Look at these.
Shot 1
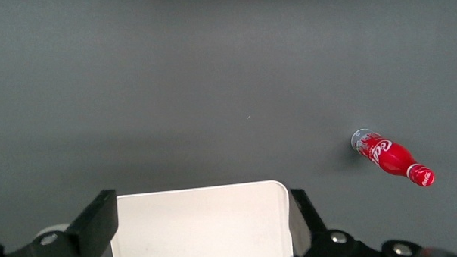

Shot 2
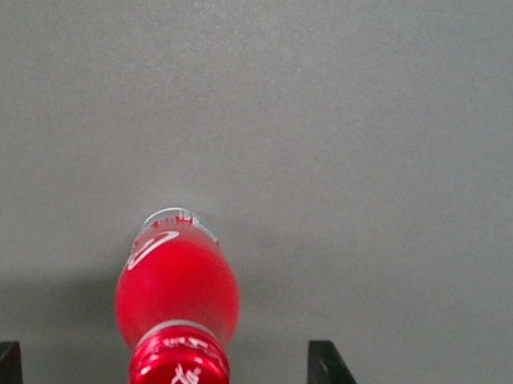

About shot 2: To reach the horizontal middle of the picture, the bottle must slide right.
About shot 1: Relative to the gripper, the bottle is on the right.
